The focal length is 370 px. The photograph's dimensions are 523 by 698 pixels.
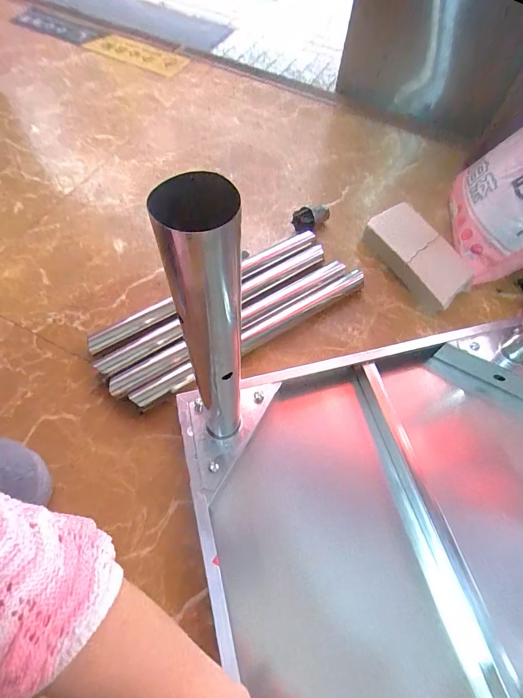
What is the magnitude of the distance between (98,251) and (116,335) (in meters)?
0.181

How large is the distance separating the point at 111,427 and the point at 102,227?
13.32 inches

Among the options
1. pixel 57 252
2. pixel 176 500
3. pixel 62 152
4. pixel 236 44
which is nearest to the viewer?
pixel 176 500

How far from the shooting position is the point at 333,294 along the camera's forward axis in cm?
54.3

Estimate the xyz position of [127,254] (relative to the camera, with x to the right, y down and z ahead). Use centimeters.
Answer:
(-21.1, -14.9, 57.5)

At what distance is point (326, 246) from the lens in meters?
0.626

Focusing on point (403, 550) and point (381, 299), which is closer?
point (403, 550)

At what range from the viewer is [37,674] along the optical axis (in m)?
0.190

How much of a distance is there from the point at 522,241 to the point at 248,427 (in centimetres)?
47.9

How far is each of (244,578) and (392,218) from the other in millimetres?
554

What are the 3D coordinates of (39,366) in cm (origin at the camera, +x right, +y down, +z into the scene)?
(-29.2, 2.3, 48.0)

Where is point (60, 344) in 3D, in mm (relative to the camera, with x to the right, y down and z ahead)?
(-273, -6, 498)

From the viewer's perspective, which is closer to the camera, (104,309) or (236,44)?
(104,309)

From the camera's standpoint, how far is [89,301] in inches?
20.91

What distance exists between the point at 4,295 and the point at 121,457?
303mm

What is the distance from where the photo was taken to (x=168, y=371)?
46.4cm

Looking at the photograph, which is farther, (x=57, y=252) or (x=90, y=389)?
(x=57, y=252)

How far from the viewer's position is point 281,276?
1.795 ft

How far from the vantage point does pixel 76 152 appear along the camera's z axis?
0.694 metres

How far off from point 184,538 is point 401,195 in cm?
68.6

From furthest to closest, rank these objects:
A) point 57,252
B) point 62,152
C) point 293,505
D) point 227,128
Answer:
point 227,128, point 62,152, point 57,252, point 293,505

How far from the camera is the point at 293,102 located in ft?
2.598

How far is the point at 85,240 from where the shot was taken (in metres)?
0.588
